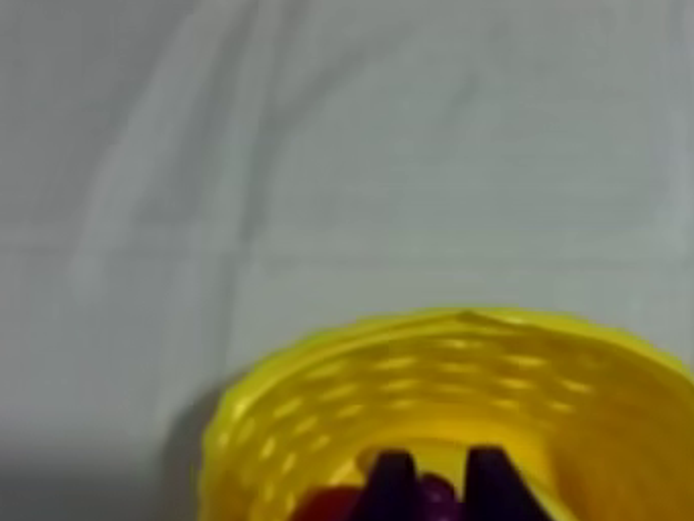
### Need depth of point 387,157 from the camera. Report lengths in cm.
44.4 centimetres

### For this image, is point 503,68 less than 22 centimetres away from the camera? Write 1 for yes and 0 for no.
0

### I'd like the distance from the camera to the yellow basket at 635,436. Report lengths in cm.
29.9 centimetres

### Give me the range from the camera to point 524,180. Report lengths in cm.
43.1 centimetres

### I need to know which is nearer the camera, point 194,416 or point 228,1.
Point 194,416

### For this image, determine the depth of point 220,84. Report lengths in cm.
47.5 centimetres

### What depth does the camera see point 318,84 at? Report lengths in cm.
46.9 centimetres

